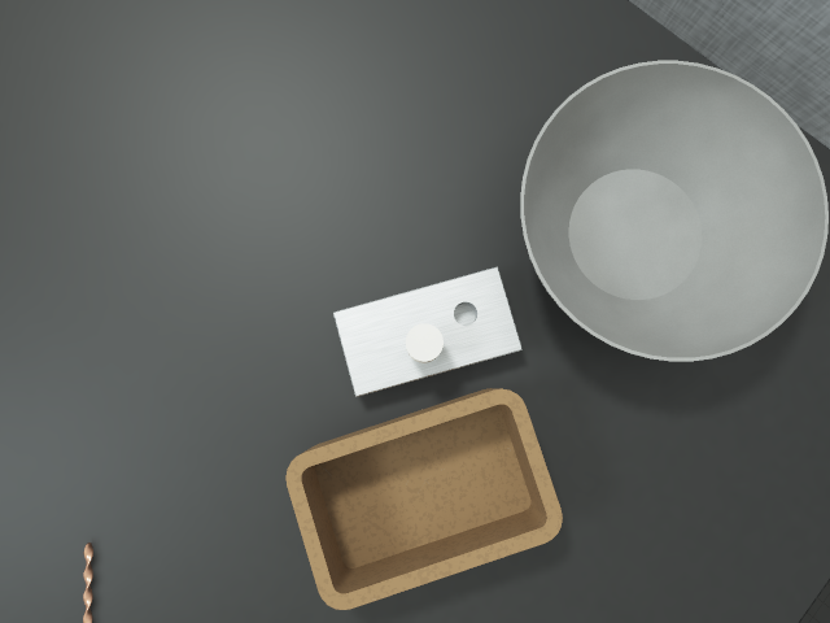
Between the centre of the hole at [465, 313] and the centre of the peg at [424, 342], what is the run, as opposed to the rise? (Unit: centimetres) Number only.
2.4

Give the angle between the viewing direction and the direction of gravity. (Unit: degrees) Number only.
6

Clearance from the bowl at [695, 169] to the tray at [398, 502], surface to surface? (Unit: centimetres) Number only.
3.8

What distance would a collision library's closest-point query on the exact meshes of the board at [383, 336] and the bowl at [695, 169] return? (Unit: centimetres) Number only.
2.1

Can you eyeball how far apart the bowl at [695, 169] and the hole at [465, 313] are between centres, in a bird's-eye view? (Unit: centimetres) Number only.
9.2

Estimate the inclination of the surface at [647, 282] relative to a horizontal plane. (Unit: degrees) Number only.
0

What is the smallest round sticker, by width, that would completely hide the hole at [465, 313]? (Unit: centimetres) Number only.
1.1

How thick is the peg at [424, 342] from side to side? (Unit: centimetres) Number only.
1.6

